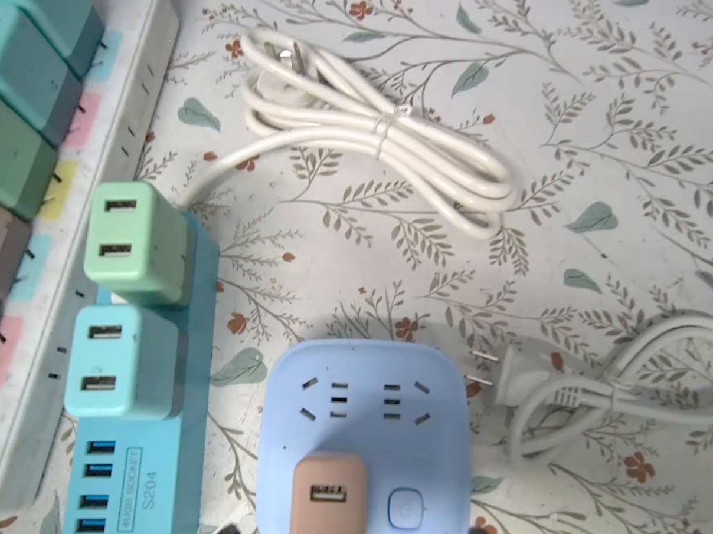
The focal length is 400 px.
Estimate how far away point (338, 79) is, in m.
0.236
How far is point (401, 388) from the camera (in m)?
0.190
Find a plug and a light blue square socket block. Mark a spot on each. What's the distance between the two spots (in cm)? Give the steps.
Plug: at (329, 524), depth ≈ 13.5 cm
Light blue square socket block: at (364, 407), depth ≈ 18.7 cm
Difference in the image plane ≈ 3.0 cm
Depth difference = 18.7 - 13.5 = 5.2 cm
Straight-line distance = √(difference in the image plane² + depth difference²) = √(3.0² + 5.2²) = 6.0 cm
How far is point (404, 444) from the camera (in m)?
0.184
